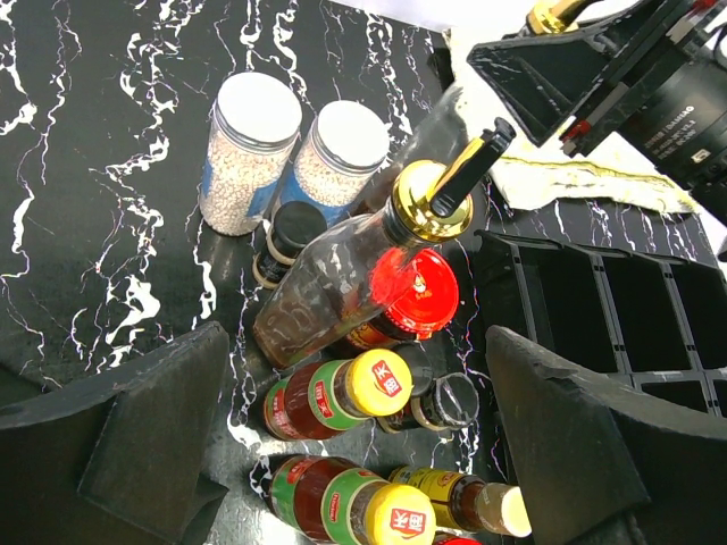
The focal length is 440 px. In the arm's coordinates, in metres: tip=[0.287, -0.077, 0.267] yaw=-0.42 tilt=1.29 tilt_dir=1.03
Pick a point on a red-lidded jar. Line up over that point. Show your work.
Red-lidded jar: at (425, 309)
Where the gripper would land: (241, 409)
Gap right in the image ≈ 0.099 m
Gap up in the image ≈ 0.060 m
Image right, in the arm's axes = (cos(yaw), sin(yaw)) = (cos(-0.42), sin(-0.42)) = (0.913, -0.408)
Image up, in the arm's axes = (-sin(yaw), cos(yaw)) = (0.408, 0.913)
Move = gap right × image right + gap up × image up = 0.099 × (0.913, -0.408) + 0.060 × (0.408, 0.913) = (0.115, 0.014) m
Goal = tip + move = (0.287, -0.077) + (0.115, 0.014) = (0.402, -0.063) m
Length of the move = √(0.115² + 0.014²) = 0.116 m
Lined up before the move (within 0.02 m)? 0.116 ≥ 0.02, so no
